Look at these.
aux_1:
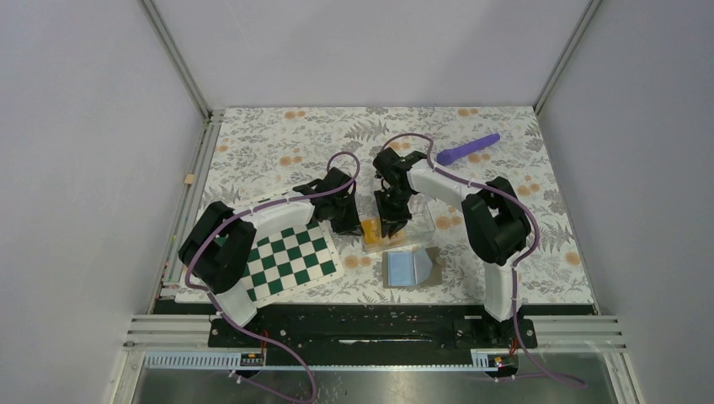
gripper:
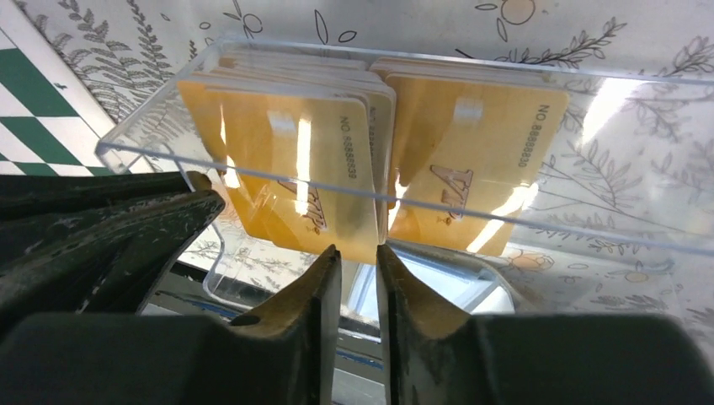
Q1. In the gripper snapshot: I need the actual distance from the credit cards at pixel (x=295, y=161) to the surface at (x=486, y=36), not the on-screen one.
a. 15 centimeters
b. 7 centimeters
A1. b

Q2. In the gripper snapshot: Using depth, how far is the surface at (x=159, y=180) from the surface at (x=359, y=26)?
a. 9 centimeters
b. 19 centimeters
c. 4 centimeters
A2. a

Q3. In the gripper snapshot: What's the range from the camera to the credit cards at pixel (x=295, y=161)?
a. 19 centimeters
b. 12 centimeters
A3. b

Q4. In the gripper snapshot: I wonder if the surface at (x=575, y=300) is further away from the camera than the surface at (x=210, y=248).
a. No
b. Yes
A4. a

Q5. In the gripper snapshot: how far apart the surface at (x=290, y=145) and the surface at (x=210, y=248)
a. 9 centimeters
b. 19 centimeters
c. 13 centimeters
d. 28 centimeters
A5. b

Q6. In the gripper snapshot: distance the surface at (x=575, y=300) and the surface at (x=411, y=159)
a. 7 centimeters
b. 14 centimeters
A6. b

